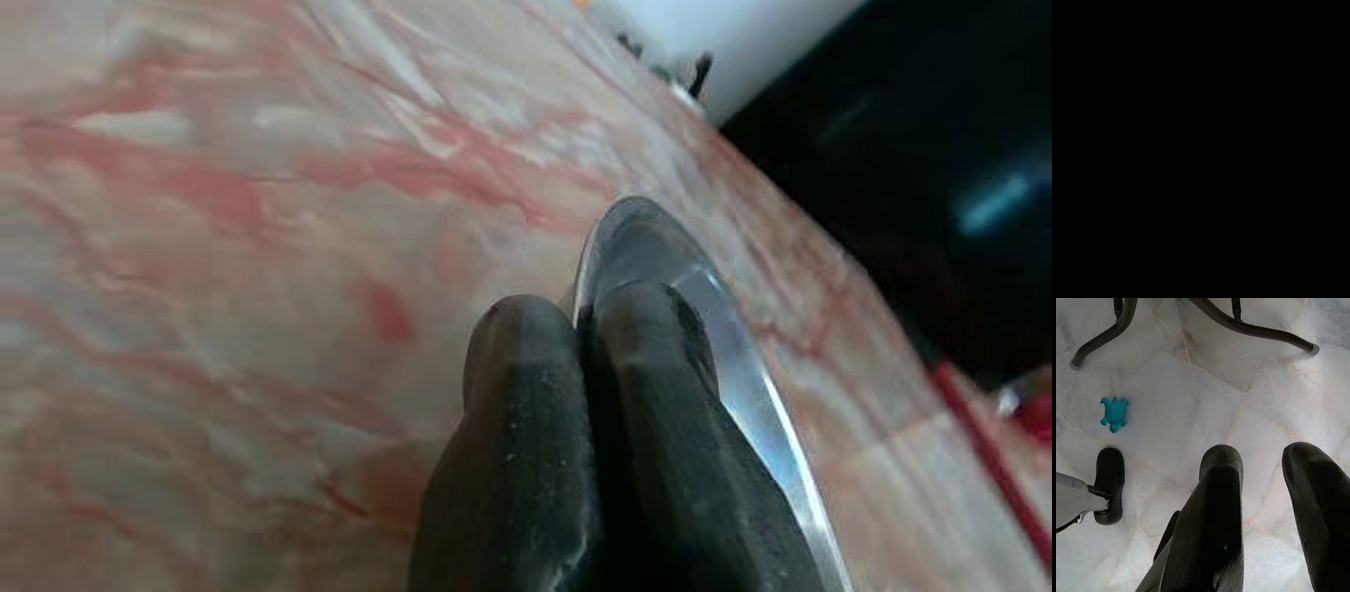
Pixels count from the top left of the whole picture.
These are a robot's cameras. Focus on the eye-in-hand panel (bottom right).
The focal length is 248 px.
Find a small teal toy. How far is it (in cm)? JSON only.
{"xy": [1115, 412], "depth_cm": 62.9}
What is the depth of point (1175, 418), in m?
0.644
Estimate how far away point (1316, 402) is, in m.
0.639
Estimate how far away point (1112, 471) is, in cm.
61.8
